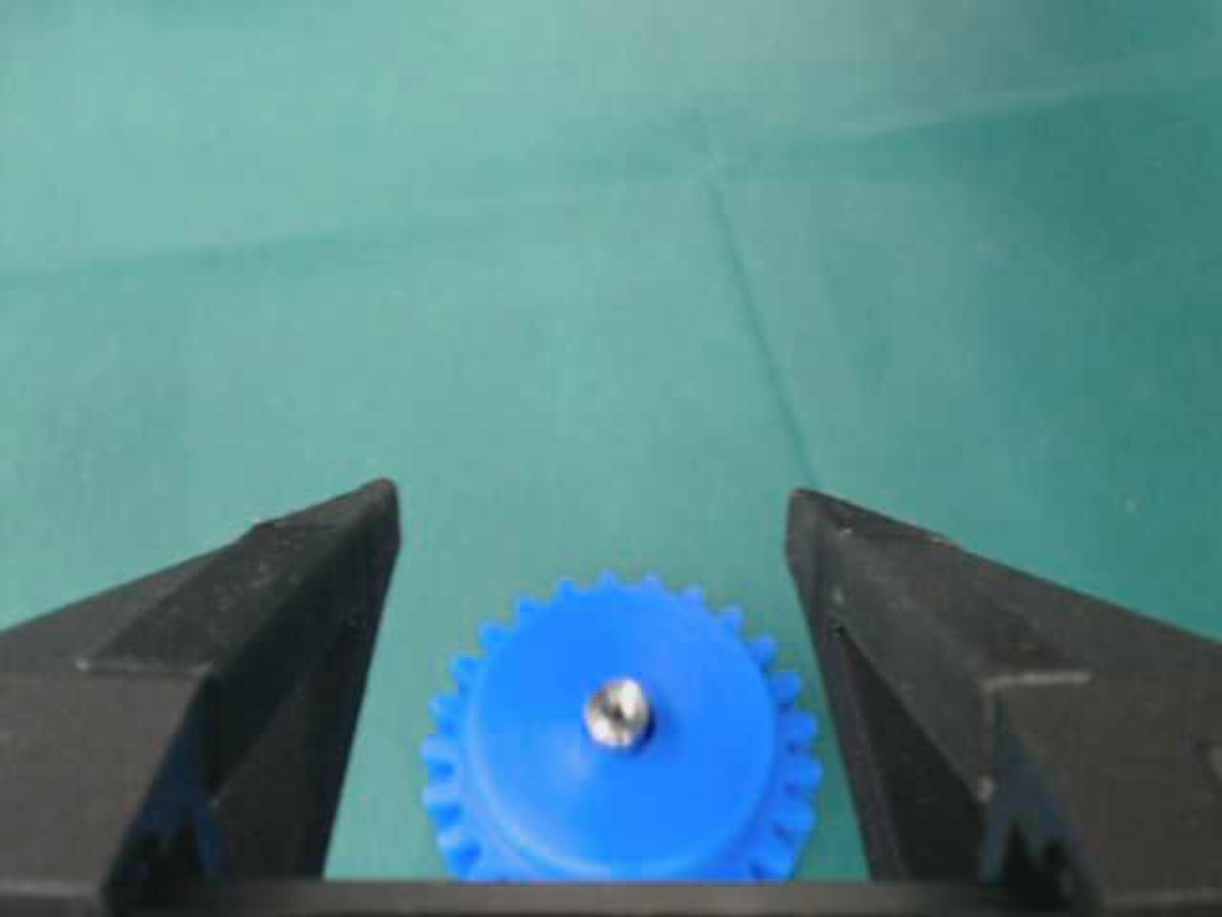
- How broad is the silvery shaft seen at (615, 713) in cm?
- about 1.2 cm
